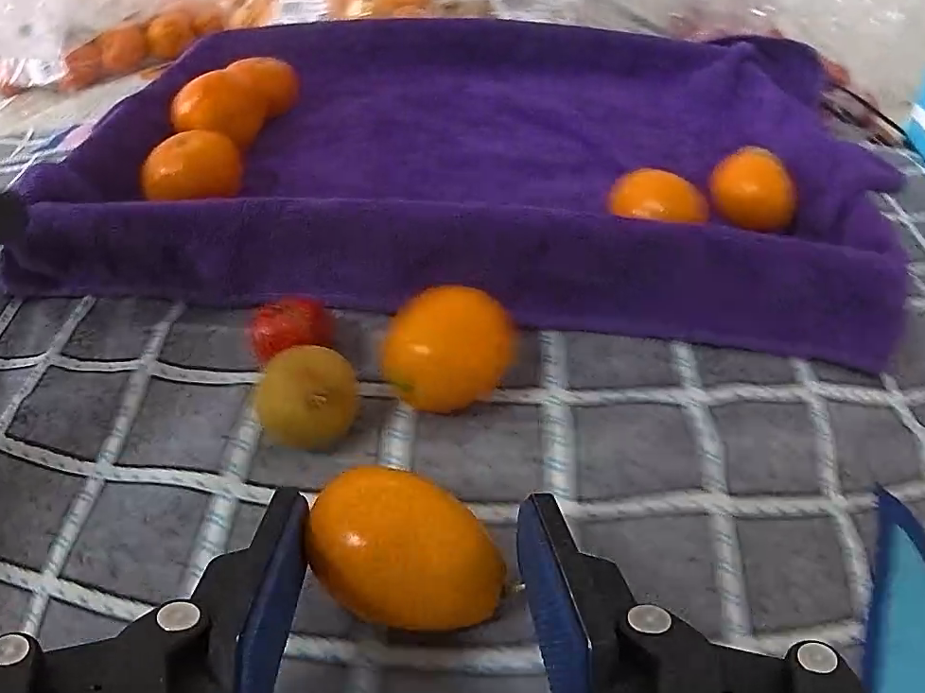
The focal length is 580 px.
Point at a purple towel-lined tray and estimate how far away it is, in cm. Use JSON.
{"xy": [437, 148], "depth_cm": 25.1}
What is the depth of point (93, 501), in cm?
14.0
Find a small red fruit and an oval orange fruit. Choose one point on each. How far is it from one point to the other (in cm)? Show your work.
Small red fruit: pixel (285, 323), depth ~ 16.1 cm
Oval orange fruit: pixel (752, 186), depth ~ 18.8 cm
Difference in the image plane ~ 17.4 cm
Depth difference = 18.8 - 16.1 = 2.7 cm
Distance = sqrt(difference in the image plane**2 + depth difference**2) = sqrt(17.4**2 + 2.7**2) = 17.6 cm
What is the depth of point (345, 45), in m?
0.30
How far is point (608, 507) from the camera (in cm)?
13.7
